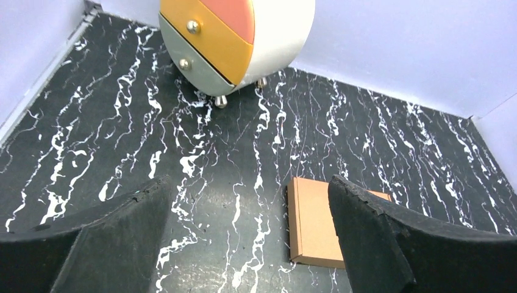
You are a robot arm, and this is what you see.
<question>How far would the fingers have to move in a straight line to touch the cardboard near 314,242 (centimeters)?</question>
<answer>29.4</answer>
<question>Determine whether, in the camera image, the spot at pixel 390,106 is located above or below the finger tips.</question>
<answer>above</answer>
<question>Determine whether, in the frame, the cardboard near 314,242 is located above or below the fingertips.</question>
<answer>below</answer>
